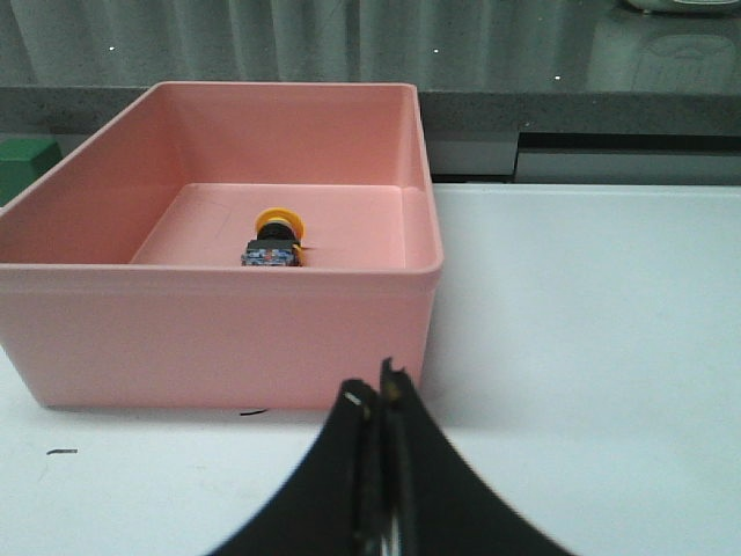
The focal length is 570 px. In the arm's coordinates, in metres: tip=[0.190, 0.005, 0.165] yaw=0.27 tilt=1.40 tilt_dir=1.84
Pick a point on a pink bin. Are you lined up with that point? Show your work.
Pink bin: pixel (232, 330)
Where the gripper would land, going straight down: below the picture
Error right in the picture ≈ -0.076 m
Error up in the picture ≈ 0.151 m
Picture right, in the arm's axes = (cos(yaw), sin(yaw)) = (cos(0.27), sin(0.27)) = (0.964, 0.267)
Picture up, in the arm's axes = (-sin(yaw), cos(yaw)) = (-0.267, 0.964)
Move = error right · picture right + error up · picture up = -0.076 · (0.964, 0.267) + 0.151 · (-0.267, 0.964) = (-0.114, 0.125) m
Target = tip + move = (0.190, 0.005) + (-0.114, 0.125) = (0.076, 0.130) m
Length of the move = √((-0.114)² + 0.125²) = 0.169 m
Lined up (within 0.02 m)? 0.169 ≥ 0.02, so no
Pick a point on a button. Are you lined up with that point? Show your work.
Button: pixel (274, 238)
Where the gripper would land, going straight down: below the picture
Error right in the picture ≈ -0.077 m
Error up in the picture ≈ 0.298 m
Picture right, in the arm's axes = (cos(yaw), sin(yaw)) = (cos(0.27), sin(0.27)) = (0.964, 0.267)
Picture up, in the arm's axes = (-sin(yaw), cos(yaw)) = (-0.267, 0.964)
Move = error right · picture right + error up · picture up = -0.077 · (0.964, 0.267) + 0.298 · (-0.267, 0.964) = (-0.154, 0.267) m
Target = tip + move = (0.190, 0.005) + (-0.154, 0.267) = (0.036, 0.272) m
Length of the move = √((-0.154)² + 0.267²) = 0.308 m
Lined up (within 0.02 m)? 0.308 ≥ 0.02, so no
